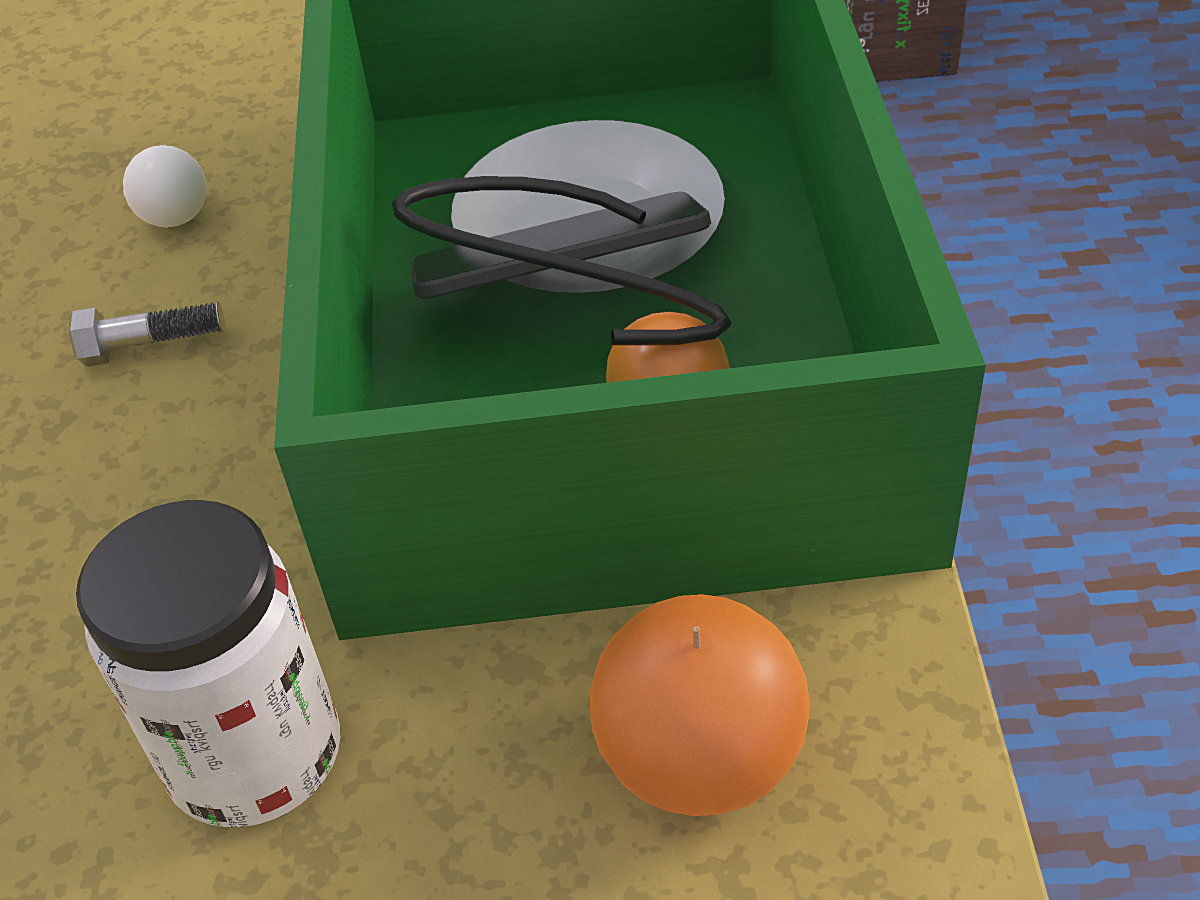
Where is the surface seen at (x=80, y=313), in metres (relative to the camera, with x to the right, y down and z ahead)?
(-0.258, -0.068, 0.747)

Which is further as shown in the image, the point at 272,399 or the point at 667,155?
the point at 667,155

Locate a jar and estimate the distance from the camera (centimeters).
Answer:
(210,661), 50.2 centimeters

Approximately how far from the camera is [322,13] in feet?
2.433

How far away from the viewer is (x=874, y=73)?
2.125 meters

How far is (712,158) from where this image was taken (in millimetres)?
833

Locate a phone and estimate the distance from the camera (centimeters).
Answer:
[560,241], 71.5 centimeters

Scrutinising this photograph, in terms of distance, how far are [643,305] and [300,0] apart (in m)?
0.383

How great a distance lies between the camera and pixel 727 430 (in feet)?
1.838

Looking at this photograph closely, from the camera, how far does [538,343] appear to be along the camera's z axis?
742 millimetres

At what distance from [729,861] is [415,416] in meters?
0.200

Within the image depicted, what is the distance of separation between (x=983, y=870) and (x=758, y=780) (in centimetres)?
9.2

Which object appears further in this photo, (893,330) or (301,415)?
(893,330)

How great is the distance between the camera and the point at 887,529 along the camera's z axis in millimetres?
613

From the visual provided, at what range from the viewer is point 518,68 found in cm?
86.1

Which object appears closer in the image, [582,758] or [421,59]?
[582,758]

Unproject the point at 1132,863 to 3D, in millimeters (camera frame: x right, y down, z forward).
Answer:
(468, 363, 1323)

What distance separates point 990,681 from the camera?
145.8 centimetres

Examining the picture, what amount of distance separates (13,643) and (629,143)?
40.8 cm
